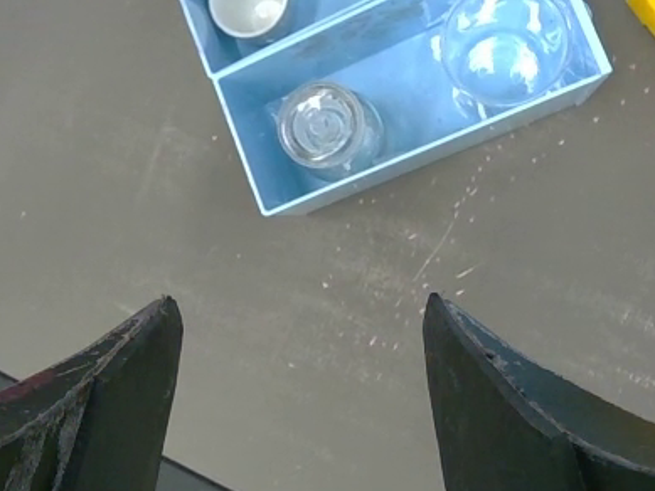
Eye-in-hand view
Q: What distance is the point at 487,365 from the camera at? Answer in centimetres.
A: 10.3 centimetres.
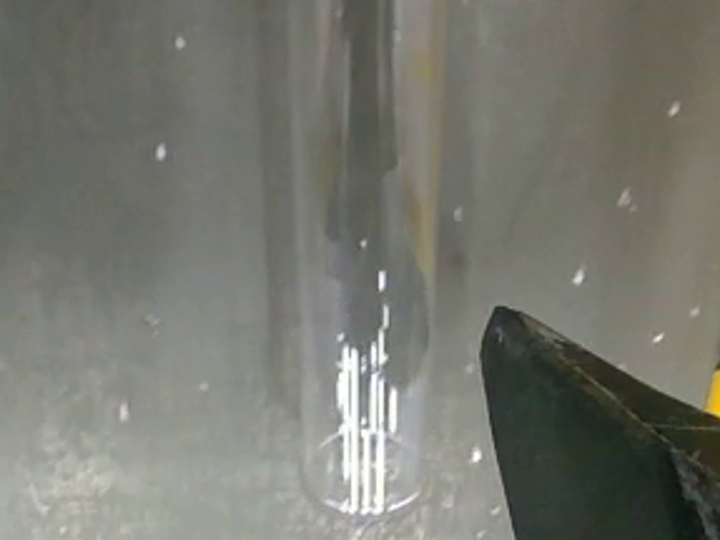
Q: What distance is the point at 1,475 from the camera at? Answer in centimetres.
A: 16.2 centimetres.
